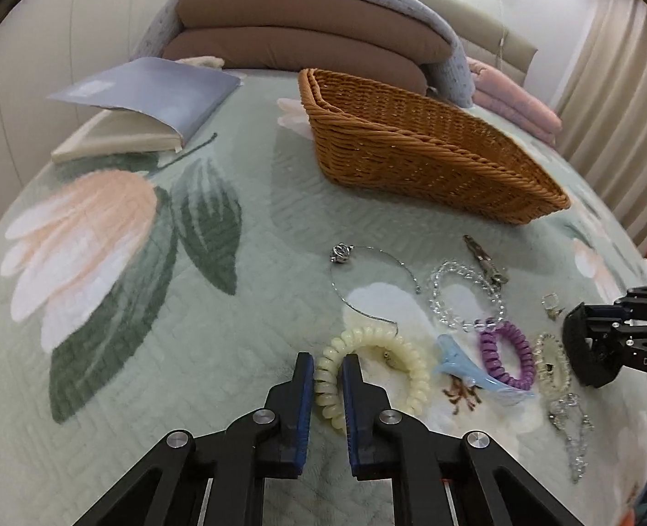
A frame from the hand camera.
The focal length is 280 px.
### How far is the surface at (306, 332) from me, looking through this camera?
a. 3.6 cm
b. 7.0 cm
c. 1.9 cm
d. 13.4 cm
d.

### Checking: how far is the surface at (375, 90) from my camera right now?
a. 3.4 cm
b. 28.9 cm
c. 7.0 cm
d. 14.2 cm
b.

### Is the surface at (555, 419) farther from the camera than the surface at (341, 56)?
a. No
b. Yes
a.

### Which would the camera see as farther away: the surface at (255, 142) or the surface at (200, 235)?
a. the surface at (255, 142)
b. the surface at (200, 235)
a.

